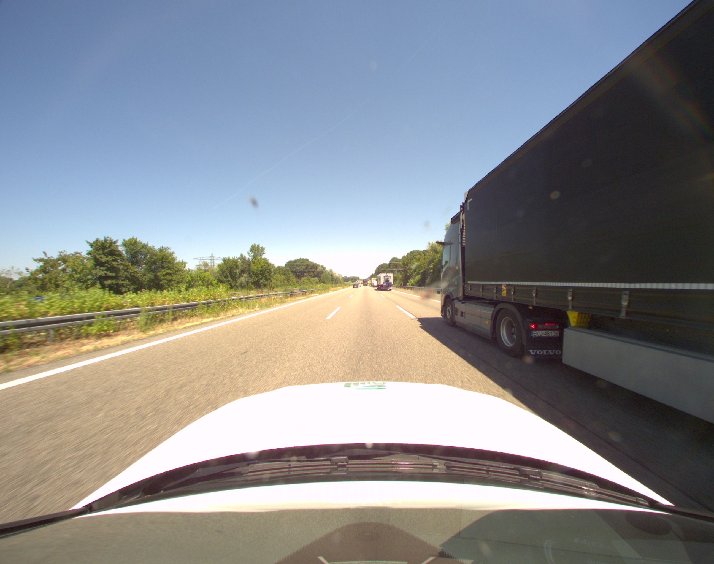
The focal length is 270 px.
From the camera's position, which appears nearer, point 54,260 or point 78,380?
point 78,380

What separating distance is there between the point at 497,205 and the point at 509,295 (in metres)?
1.96

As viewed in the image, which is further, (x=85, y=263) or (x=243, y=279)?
(x=243, y=279)

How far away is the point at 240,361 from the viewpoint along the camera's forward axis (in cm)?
537

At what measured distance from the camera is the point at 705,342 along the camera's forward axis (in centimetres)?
273

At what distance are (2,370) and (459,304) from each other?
1029 centimetres

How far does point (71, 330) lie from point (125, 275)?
3328 centimetres

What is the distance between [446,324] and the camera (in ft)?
32.0

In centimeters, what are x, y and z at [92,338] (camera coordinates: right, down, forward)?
(-795, 170, 787)

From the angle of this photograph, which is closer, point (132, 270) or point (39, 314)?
point (39, 314)

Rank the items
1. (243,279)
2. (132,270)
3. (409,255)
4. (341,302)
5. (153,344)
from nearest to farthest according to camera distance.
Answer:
(153,344)
(341,302)
(132,270)
(243,279)
(409,255)

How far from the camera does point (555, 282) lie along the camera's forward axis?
4.14 m

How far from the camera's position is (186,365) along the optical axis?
5.11 m

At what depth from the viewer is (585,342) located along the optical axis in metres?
3.82

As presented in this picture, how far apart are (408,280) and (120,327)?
2789 inches

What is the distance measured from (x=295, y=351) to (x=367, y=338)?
2.19 metres

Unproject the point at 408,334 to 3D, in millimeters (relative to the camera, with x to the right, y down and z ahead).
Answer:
(1364, 1584, 7886)

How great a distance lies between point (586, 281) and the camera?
3.52 m

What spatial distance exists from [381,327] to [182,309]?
899cm

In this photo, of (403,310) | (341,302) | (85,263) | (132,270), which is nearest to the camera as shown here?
(403,310)

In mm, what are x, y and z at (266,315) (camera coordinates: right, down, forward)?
(-4777, 1742, 13361)

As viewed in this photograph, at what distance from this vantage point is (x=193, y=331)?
8907 mm

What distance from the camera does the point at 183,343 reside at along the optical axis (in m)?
7.10
